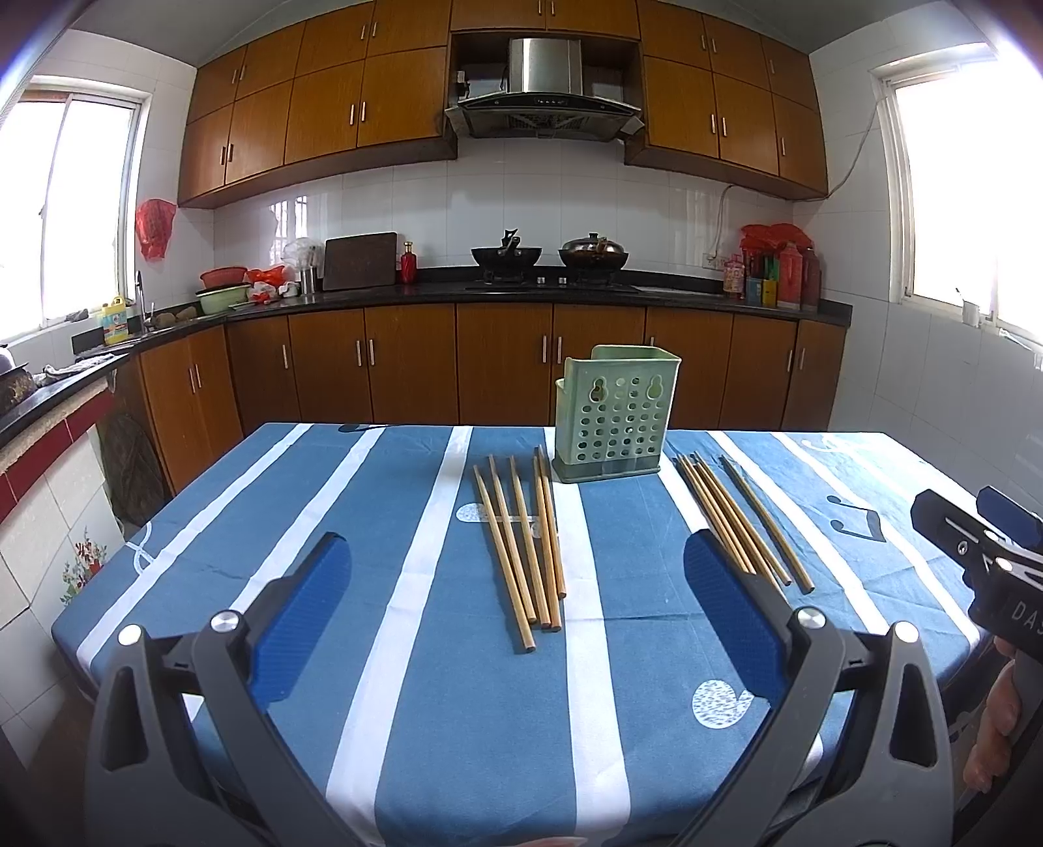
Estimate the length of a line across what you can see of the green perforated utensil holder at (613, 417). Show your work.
Physical size ≈ 15.6 cm
Edges: (614, 478), (618, 345)
Size in pixels = √((618 - 614)² + (478 - 345)²) = 133 px
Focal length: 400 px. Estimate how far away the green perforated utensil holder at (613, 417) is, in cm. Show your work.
Distance = focal length × physical size / size in pixels = 400 × 15.6 / 133 = 46.9 cm
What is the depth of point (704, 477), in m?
0.457
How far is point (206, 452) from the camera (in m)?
1.392
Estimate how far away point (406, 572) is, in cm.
30.8
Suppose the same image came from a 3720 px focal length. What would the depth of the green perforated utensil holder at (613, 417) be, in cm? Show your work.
Distance = focal length × physical size / size in pixels = 3720 × 15.6 / 133 = 436.3 cm
